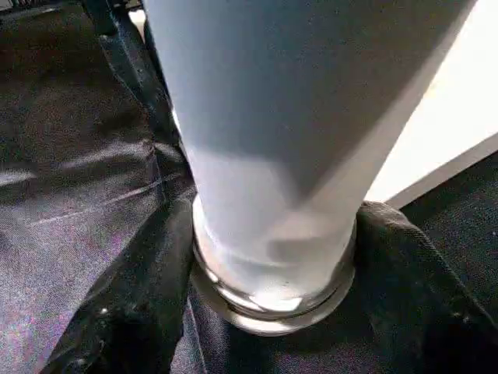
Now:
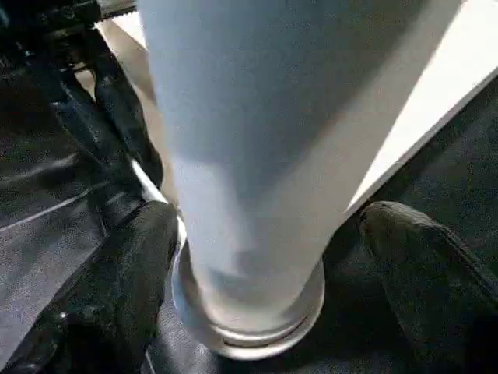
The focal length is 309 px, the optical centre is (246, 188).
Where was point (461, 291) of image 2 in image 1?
on the gripper
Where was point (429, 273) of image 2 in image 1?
on the gripper
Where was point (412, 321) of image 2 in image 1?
on the gripper
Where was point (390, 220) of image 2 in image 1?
on the gripper
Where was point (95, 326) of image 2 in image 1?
on the gripper
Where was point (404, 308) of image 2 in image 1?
on the gripper
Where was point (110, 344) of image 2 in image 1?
on the gripper
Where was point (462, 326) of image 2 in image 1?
on the gripper
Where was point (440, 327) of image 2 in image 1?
on the gripper
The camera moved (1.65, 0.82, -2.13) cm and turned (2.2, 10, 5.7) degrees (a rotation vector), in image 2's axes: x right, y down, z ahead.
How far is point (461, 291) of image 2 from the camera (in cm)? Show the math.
In image 1: it moves with the camera, so can't triangulate
Estimated depth ≈ 6.0 cm
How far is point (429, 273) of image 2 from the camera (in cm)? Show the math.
In image 1: it moves with the camera, so can't triangulate
Estimated depth ≈ 6.7 cm
